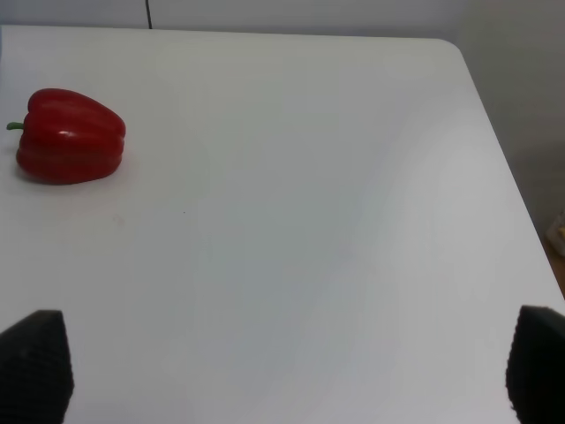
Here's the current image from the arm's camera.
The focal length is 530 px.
Ignoring left-right and up-down, how far ahead of the fingers along the tool axis is the bell pepper in cm? Digits only.
Answer: 34.8
gripper has to go left to reach the bell pepper? (yes/no)
Answer: yes
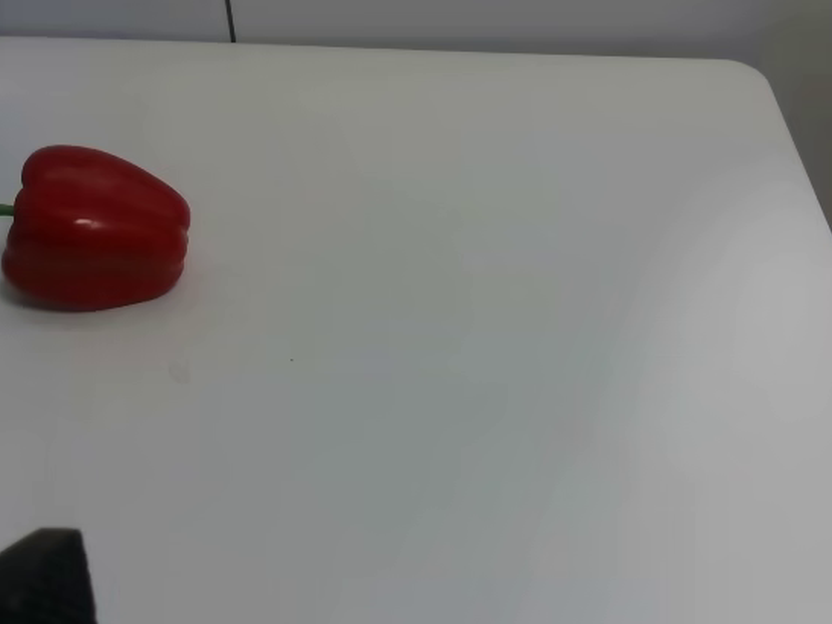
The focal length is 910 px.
Ignoring left-right and up-down, how far ahead of the fingers along the tool axis is the bell pepper in cm? Digits only.
Answer: 34.8
gripper has to go left to reach the bell pepper? (yes/no)
Answer: yes
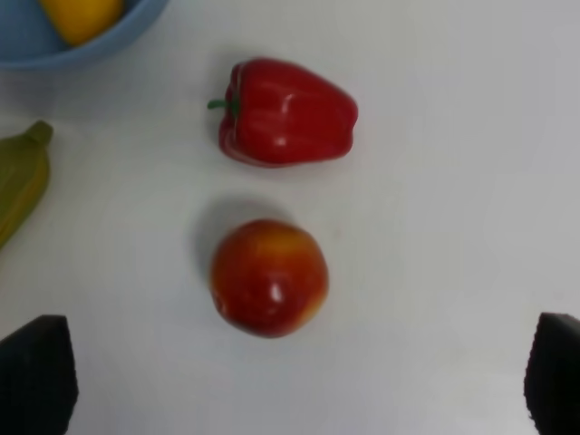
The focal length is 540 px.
Ignoring left-right and up-down, how far ahead of the fingers along the tool axis is the apple in cm? Digits only.
Answer: 18.4
gripper has to go left to reach the apple? (yes/no)
Answer: yes
